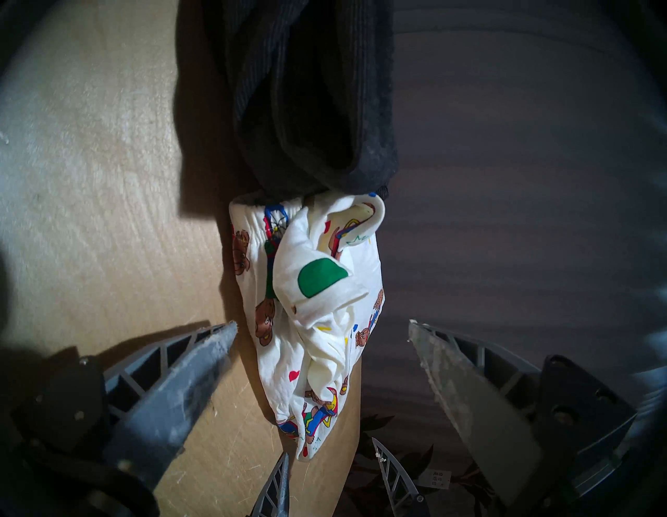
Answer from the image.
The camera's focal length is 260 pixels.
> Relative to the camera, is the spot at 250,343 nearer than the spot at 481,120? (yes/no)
Yes.
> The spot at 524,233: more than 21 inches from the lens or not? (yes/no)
Yes.
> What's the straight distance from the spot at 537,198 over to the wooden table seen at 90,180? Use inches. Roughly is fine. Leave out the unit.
41
